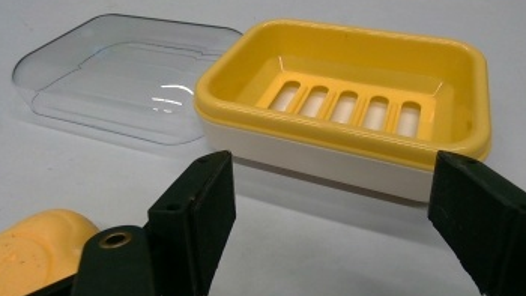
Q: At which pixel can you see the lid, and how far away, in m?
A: (114, 77), 0.225 m
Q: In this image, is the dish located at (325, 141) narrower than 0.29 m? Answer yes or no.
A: Yes
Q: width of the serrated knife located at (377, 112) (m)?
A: No serrated knife in this image
